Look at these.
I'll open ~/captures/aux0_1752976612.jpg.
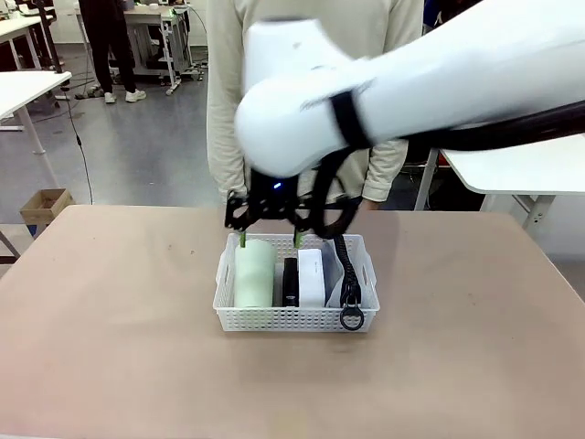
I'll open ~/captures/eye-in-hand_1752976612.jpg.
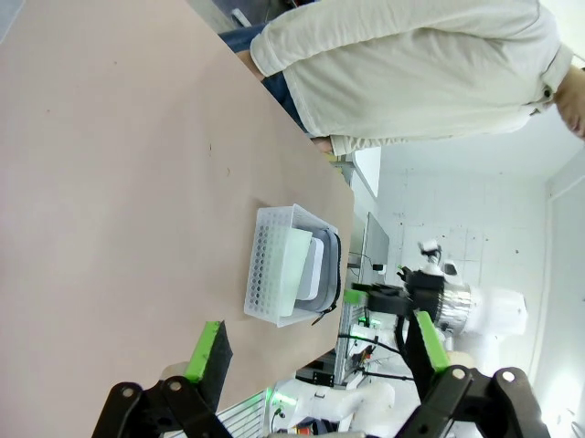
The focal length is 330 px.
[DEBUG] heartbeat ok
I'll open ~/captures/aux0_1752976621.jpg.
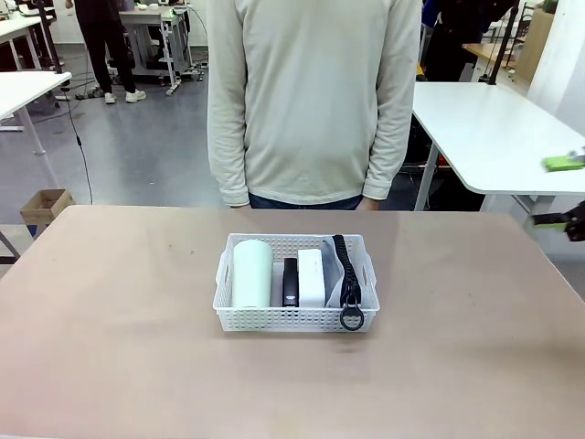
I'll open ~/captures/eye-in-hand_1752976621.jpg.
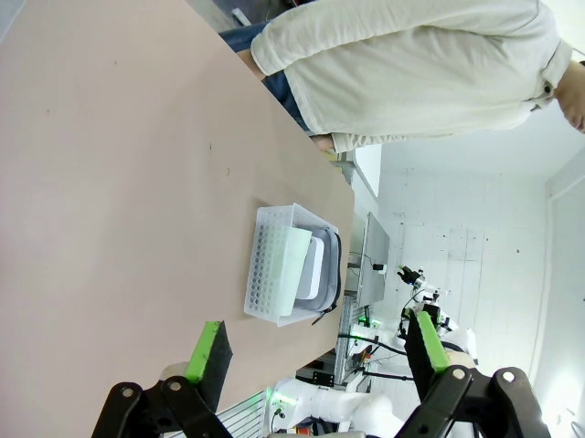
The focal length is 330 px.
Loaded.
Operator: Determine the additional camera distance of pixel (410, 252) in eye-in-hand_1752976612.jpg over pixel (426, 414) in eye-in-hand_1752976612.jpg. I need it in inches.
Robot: 139.5 inches
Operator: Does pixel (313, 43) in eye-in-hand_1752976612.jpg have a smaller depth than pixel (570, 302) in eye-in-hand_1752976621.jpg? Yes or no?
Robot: yes
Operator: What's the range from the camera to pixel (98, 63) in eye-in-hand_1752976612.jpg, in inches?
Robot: 10.3 inches
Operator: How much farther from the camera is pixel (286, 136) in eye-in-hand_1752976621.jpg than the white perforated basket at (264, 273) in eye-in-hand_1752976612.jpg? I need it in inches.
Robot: 4.1 inches
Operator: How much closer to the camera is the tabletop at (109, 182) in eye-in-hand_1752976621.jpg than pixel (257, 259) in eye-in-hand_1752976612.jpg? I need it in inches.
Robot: 11.0 inches
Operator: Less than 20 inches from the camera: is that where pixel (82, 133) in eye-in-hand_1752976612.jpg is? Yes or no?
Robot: yes
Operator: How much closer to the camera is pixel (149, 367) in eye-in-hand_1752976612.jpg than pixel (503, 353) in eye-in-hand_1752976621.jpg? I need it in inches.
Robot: 98.5 inches
